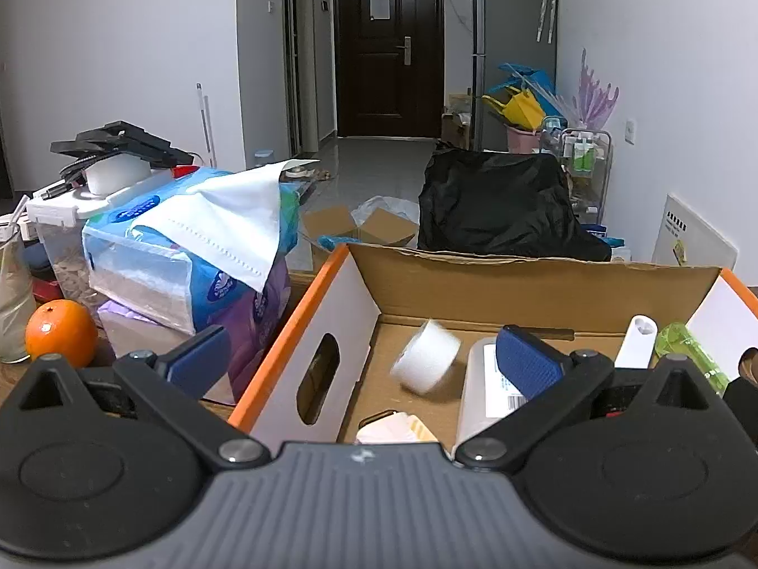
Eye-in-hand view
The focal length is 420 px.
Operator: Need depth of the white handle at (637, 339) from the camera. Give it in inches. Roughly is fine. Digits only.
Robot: 10
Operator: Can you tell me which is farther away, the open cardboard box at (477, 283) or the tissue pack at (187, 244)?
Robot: open cardboard box
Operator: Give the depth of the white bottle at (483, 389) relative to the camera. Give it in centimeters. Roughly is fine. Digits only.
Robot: 18
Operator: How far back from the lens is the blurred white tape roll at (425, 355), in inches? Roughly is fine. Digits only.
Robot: 10
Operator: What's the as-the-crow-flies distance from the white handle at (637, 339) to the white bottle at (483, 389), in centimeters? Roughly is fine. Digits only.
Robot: 17
